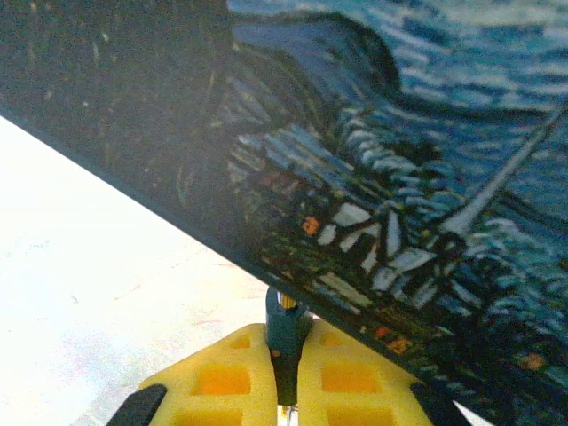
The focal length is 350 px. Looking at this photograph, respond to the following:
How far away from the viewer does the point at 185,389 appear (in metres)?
0.062

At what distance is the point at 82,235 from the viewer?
0.590 ft

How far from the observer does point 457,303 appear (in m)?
0.048

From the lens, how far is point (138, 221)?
0.534 feet

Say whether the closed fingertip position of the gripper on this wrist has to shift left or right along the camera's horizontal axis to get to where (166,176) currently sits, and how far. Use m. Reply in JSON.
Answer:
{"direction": "left", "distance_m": 0.019}

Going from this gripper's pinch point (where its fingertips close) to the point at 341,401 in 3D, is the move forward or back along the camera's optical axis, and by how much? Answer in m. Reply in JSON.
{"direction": "back", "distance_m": 0.035}

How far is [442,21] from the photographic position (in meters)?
0.036

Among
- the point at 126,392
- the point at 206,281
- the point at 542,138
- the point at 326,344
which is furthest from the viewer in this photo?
the point at 126,392

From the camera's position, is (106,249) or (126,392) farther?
(126,392)

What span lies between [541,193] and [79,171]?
0.175 m

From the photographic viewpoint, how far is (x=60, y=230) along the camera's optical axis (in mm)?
184

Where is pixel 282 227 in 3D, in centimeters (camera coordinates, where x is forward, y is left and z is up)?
(5.1, 0.0, -0.2)

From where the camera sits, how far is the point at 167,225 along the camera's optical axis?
0.159m

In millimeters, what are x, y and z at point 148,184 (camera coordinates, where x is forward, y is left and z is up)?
(55, 21, 5)

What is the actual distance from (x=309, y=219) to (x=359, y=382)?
0.040 metres

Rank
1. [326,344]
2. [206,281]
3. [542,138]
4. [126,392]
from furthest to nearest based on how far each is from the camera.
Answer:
1. [126,392]
2. [206,281]
3. [326,344]
4. [542,138]

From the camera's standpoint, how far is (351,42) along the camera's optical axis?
0.039 metres

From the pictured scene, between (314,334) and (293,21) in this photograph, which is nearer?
(293,21)

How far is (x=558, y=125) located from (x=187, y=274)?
15.5 cm

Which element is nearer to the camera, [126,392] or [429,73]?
[429,73]

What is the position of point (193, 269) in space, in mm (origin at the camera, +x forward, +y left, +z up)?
(165, 41, -26)

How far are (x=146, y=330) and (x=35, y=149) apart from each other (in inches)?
4.33

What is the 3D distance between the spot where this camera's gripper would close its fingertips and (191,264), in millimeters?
84

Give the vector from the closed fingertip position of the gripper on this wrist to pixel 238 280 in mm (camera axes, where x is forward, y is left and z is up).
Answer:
(66, 20, 5)

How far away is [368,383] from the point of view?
6.7 cm

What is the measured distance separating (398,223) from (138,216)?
0.465ft
